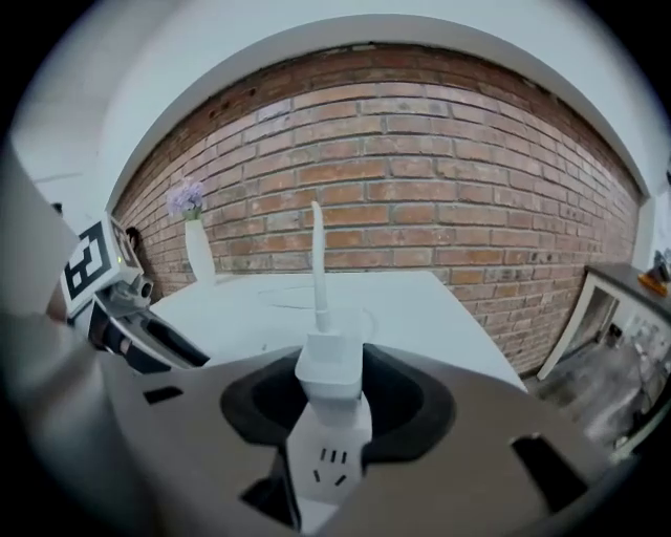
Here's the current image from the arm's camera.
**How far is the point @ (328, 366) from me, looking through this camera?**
7.9 cm.

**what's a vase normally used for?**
It's normally used for holding and displaying flowers.

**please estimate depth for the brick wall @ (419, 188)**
35.2 cm.

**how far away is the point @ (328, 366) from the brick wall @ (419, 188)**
43.3 cm.

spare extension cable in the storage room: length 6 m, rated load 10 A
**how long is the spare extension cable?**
The spare extension cable is 6 m long.

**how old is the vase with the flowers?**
Can't tell the vase's age from a photo.

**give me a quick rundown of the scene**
It's a fisheye view over a white table in front of a brick wall, with a white vase of purple flowers near the back left. The gripper is at the bottom, with a white block with socket slots between its dark pads. There's another device with a black-and-white marker on the left, and a second table off to the right.

